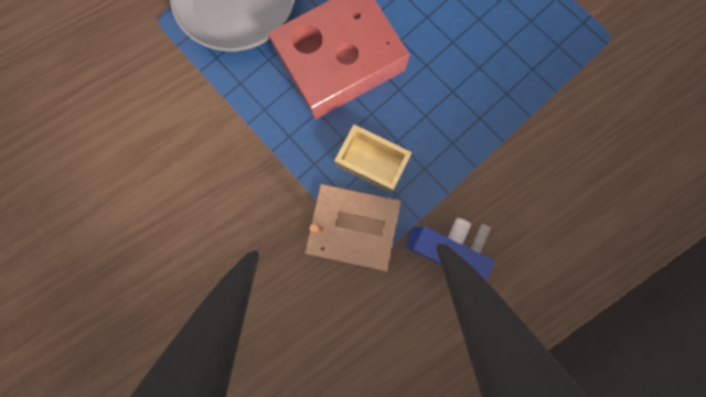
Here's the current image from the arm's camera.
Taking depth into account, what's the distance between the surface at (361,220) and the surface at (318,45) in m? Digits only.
0.227
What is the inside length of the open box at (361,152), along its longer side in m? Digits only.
0.064
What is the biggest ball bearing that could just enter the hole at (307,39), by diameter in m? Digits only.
0.037
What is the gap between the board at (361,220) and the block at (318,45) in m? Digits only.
0.085
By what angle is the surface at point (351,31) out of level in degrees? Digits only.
0
